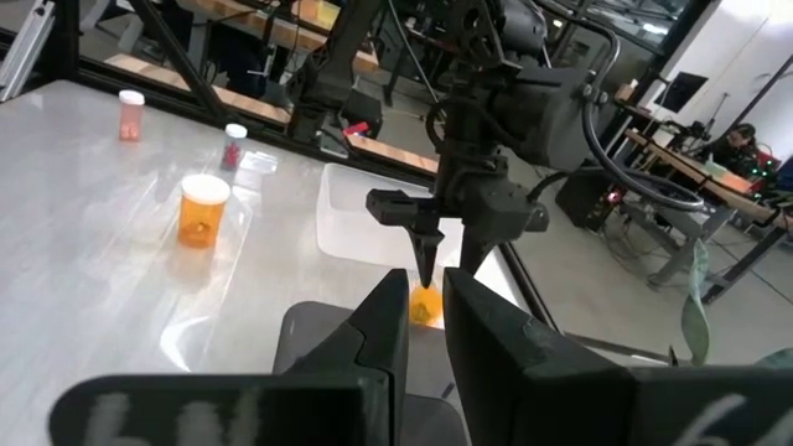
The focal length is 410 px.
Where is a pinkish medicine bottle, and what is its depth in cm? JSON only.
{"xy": [130, 98], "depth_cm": 49.6}
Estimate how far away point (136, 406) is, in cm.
3.7
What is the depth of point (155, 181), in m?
0.478
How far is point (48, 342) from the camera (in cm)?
28.8
